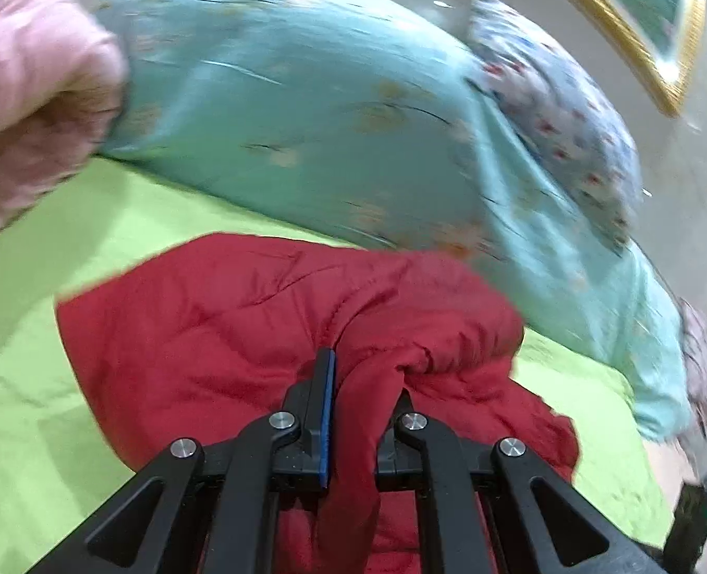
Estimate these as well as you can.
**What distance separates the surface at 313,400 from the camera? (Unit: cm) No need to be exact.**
9

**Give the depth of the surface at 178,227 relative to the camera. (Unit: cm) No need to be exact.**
36

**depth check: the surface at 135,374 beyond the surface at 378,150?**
Nope.

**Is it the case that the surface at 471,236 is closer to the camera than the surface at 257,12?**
Nope.

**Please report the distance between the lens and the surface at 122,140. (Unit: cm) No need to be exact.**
34

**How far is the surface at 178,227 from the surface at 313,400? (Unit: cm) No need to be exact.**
36

